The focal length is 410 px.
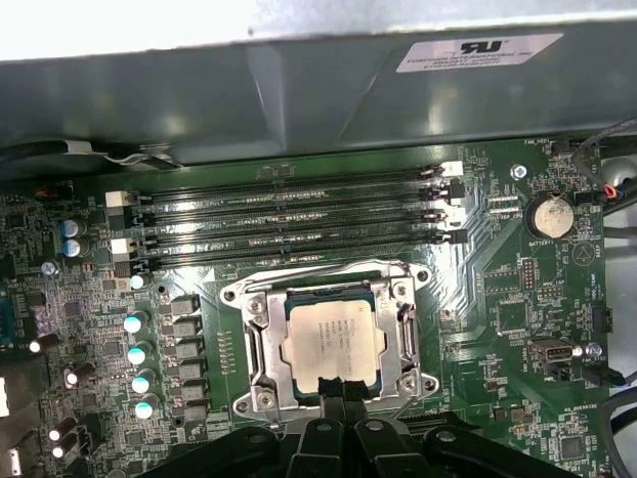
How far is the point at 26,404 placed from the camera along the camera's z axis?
179 millimetres

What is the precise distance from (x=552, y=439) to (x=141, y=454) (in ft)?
0.703

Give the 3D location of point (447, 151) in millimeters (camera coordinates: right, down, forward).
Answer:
(63, -43, 199)

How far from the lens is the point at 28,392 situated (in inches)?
7.09

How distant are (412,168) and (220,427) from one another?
16.0 centimetres

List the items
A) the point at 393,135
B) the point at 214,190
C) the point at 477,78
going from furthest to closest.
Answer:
the point at 214,190, the point at 393,135, the point at 477,78

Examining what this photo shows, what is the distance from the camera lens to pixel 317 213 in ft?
0.644

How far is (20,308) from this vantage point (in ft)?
0.631

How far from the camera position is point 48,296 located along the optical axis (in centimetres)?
19.3

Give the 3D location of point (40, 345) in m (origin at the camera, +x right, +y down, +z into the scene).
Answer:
(-0.127, 0.049, 0.182)

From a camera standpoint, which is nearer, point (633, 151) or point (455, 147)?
point (455, 147)

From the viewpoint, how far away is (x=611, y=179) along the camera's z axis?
219 millimetres

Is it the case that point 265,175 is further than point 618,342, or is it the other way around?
point 618,342

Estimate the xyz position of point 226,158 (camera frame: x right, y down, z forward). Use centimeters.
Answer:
(-4.2, -3.7, 18.8)

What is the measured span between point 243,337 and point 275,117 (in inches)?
4.58

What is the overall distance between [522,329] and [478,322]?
2.4 cm

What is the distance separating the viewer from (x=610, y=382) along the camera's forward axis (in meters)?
0.194

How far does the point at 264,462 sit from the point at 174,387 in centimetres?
11.5

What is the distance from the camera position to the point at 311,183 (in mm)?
195

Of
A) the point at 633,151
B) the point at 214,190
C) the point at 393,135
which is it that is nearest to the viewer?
the point at 393,135

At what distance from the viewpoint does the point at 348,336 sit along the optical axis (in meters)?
0.194

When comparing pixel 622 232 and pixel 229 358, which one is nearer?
pixel 229 358

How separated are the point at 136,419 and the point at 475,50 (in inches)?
8.35
